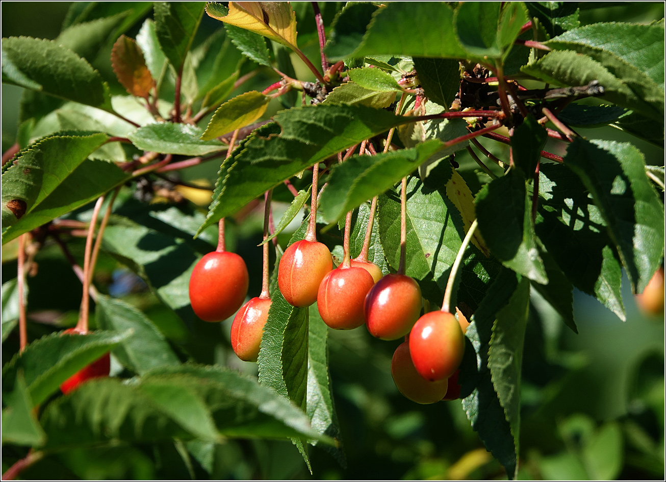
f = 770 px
| the serrated green leaf at (289, 150) estimated length | 4.7 cm. |
| front-most of the red cherry at (436, 345), the yellowing leaf at (465, 207) | The red cherry. |
| the red cherry at (436, 345) aperture needed | 1.4 cm. |
| est. distance the serrated green leaf at (289, 150) to the yellowing leaf at (465, 207) | 4.9 cm. |
